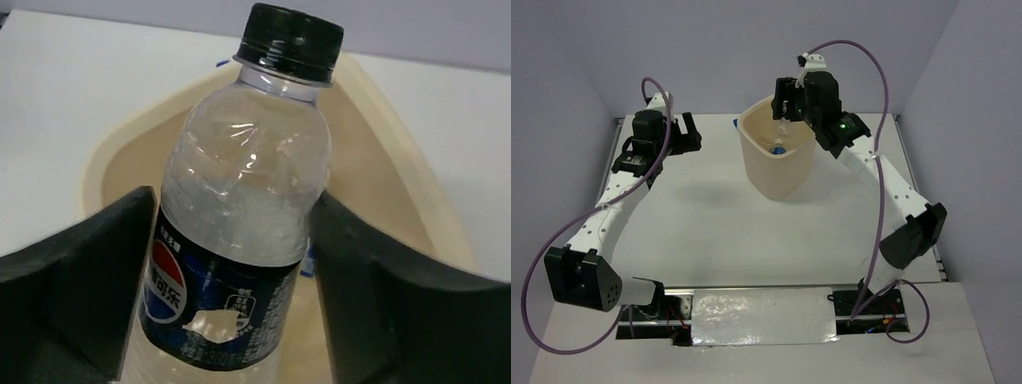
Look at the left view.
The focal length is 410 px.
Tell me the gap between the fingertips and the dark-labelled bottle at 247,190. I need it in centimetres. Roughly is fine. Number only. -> 3
